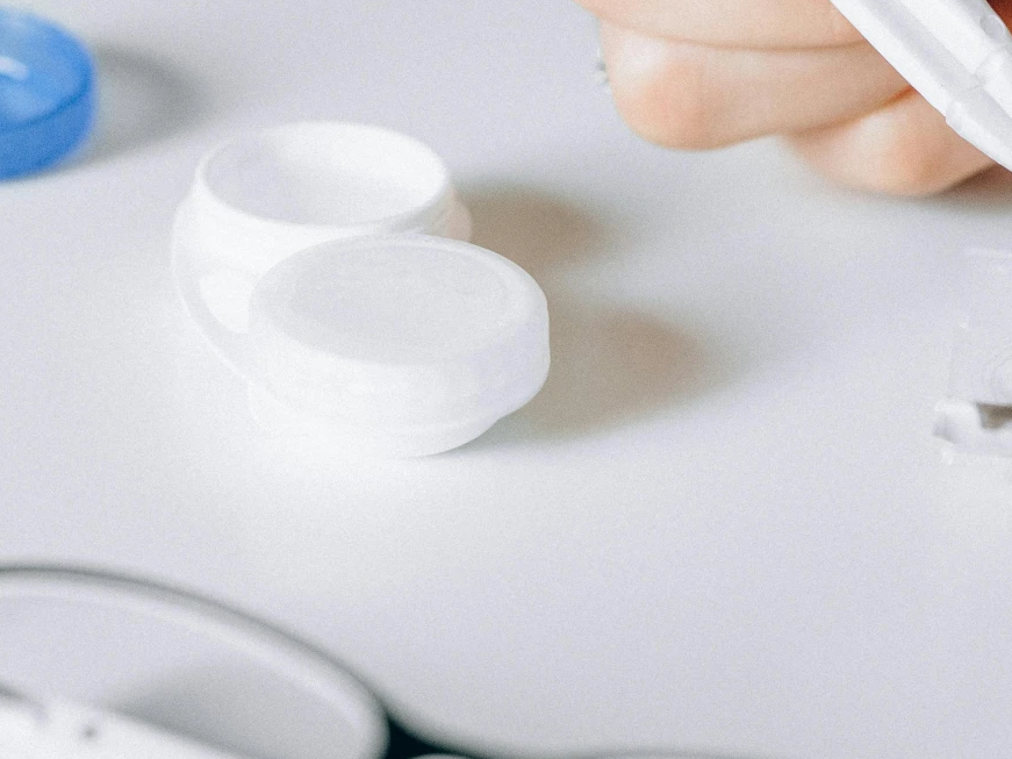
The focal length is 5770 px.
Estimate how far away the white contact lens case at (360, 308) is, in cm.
52.9
